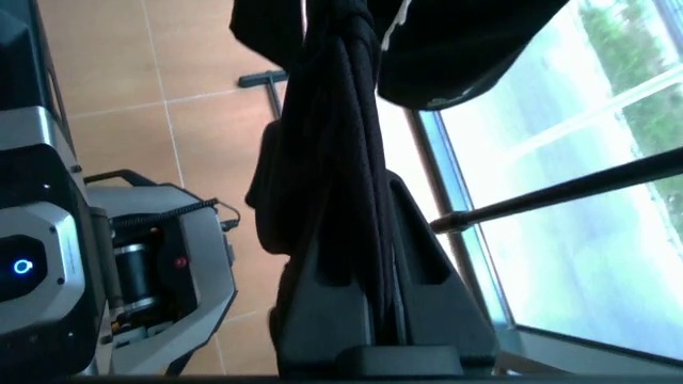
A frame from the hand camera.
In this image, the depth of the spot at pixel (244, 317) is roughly 111.4 cm.
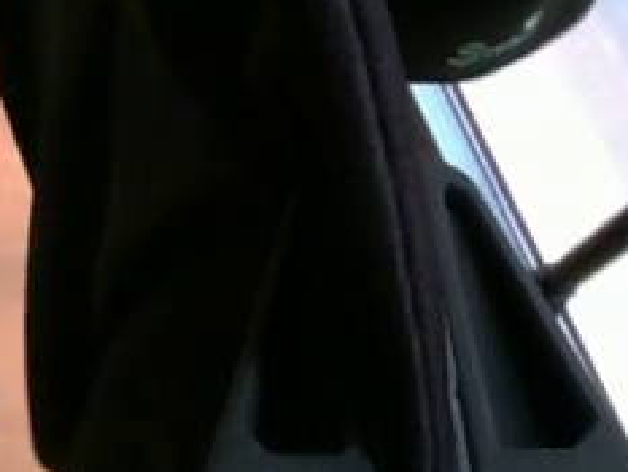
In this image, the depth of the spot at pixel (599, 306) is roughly 140.8 cm.
